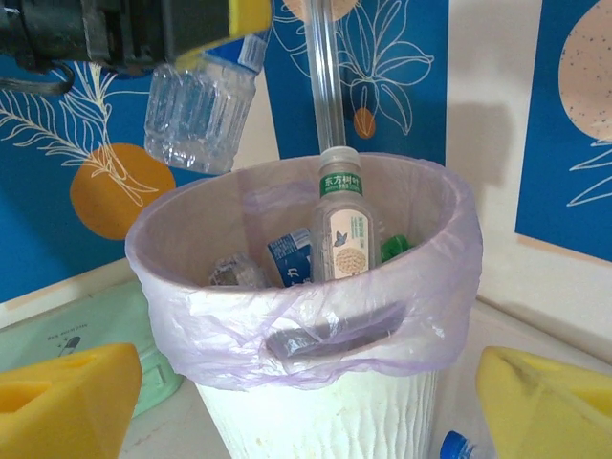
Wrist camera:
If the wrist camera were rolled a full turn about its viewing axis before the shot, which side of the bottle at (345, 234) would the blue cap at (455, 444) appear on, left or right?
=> right
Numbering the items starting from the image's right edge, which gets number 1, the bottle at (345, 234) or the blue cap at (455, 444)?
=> the blue cap
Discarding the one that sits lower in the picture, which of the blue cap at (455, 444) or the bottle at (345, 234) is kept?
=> the bottle
